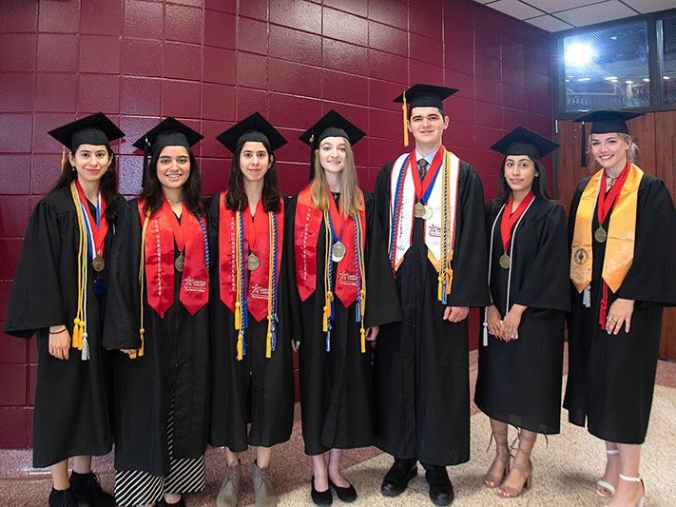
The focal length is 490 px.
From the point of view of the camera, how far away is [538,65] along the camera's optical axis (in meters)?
5.12

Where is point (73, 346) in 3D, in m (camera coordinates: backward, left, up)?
(-2.12, 1.17, -0.41)

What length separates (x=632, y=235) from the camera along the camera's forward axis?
2.30m

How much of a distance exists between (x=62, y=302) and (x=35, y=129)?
1300mm

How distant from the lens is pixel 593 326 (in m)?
2.37

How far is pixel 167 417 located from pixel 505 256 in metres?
1.79

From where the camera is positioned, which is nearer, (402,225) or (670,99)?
(402,225)

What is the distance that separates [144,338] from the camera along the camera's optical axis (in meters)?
2.18

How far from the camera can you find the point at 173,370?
2.21 m

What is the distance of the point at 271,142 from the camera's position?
2.55 metres

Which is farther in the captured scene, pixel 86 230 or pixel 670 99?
pixel 670 99

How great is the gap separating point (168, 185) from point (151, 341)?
28.4 inches

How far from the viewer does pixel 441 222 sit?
2412 millimetres

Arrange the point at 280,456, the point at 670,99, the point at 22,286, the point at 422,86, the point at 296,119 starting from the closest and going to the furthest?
1. the point at 22,286
2. the point at 422,86
3. the point at 280,456
4. the point at 296,119
5. the point at 670,99

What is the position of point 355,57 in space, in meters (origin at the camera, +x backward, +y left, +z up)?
(-3.74, -0.13, 1.51)

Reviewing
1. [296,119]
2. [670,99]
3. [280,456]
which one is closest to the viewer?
[280,456]

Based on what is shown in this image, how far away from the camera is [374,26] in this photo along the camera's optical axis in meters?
3.85

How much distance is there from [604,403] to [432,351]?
0.82 m

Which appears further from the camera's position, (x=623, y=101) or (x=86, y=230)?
(x=623, y=101)

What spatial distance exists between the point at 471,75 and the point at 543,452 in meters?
3.25

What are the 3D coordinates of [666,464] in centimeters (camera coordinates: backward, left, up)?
(-285, -188, -121)

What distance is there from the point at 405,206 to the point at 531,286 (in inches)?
28.1

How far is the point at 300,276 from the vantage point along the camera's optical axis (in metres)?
2.35
